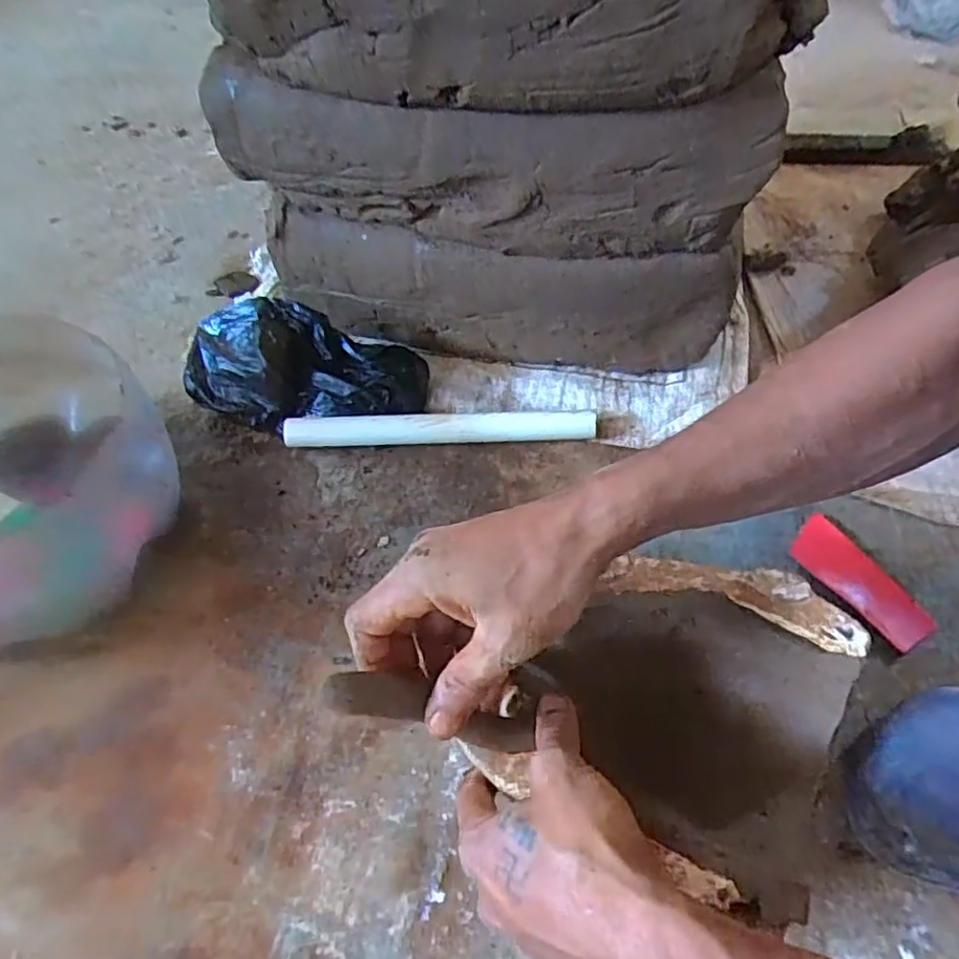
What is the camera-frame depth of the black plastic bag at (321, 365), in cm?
57.8
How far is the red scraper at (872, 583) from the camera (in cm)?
48.6
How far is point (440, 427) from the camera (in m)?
0.56
